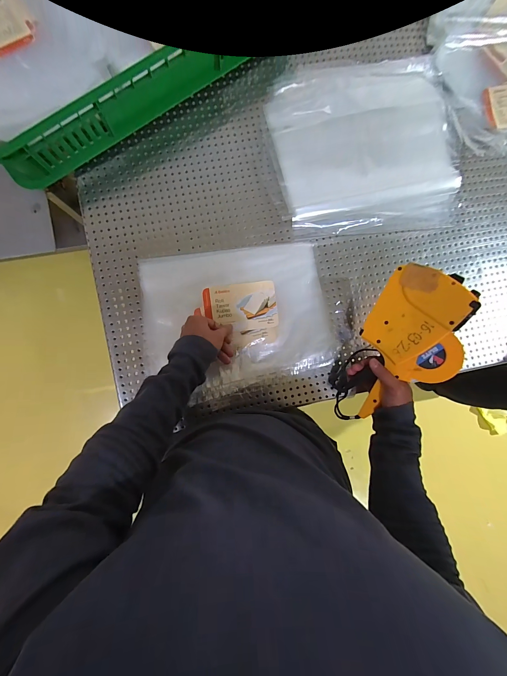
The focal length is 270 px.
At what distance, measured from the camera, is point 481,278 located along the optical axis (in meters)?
0.539

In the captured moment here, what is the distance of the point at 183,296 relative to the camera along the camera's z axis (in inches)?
19.18

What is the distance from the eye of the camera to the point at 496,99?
20.86 inches

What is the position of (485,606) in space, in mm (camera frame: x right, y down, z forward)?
(1313, 1519, 1533)

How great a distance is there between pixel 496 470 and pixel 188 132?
1990 mm

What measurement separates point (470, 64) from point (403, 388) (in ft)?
2.071

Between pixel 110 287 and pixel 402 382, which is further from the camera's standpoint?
pixel 110 287

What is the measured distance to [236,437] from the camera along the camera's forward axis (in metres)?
0.350

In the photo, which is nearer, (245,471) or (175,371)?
(245,471)

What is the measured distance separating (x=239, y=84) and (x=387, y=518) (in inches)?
31.13

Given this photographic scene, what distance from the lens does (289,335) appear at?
1.617ft

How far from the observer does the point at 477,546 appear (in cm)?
157.2

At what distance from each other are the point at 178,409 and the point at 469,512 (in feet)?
6.679

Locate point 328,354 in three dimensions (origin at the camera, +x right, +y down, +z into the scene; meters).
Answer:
(0.139, 0.030, 0.498)

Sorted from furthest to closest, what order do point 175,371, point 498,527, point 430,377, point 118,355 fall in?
1. point 498,527
2. point 118,355
3. point 430,377
4. point 175,371

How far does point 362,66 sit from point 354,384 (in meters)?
0.581

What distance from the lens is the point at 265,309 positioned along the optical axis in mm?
491

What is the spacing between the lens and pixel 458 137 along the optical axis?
1.650 ft

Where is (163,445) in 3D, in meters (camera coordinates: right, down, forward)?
(-0.115, 0.138, 0.347)

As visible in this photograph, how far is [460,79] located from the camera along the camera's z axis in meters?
0.515

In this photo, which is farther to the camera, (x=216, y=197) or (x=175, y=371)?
(x=216, y=197)

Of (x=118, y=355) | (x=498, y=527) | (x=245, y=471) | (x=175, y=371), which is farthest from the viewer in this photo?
(x=498, y=527)

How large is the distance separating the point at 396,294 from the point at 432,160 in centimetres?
27.4
